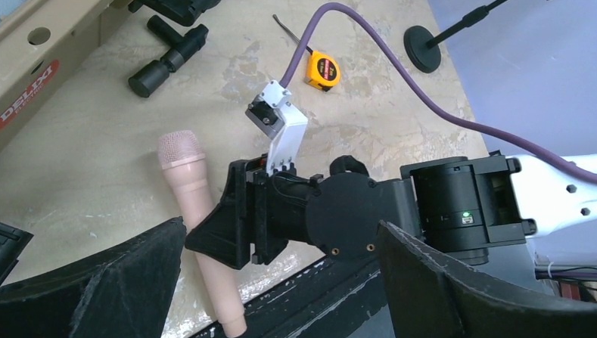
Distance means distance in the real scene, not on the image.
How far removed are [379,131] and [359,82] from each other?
98 mm

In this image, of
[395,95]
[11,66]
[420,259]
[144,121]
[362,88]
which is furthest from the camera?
[395,95]

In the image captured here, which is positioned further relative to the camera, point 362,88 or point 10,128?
point 362,88

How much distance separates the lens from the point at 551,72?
2.188ft

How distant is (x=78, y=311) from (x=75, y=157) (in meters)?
0.33

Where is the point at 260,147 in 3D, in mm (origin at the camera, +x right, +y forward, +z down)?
(-53, 458, -31)

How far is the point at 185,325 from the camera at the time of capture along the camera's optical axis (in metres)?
0.36

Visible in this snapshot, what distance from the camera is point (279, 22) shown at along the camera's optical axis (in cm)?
52.7

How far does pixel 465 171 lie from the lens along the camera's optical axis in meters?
0.23

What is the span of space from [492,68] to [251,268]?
2.324 ft

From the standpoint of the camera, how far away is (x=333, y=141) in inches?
20.94

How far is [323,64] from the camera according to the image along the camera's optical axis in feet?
1.74

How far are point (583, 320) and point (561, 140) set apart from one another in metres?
0.83

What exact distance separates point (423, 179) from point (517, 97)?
25.64 inches

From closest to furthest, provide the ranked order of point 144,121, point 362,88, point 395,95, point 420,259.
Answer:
point 420,259 → point 144,121 → point 362,88 → point 395,95

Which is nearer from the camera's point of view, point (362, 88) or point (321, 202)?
point (321, 202)

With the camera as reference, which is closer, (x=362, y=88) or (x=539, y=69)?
(x=362, y=88)

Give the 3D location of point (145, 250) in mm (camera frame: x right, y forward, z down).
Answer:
(-50, 105, 27)

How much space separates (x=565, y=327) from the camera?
1.82 inches

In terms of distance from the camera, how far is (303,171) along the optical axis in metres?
0.49

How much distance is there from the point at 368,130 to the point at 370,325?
1.048 ft

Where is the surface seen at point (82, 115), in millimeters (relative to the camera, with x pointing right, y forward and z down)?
(-235, 350, -58)

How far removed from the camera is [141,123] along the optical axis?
38.1 cm
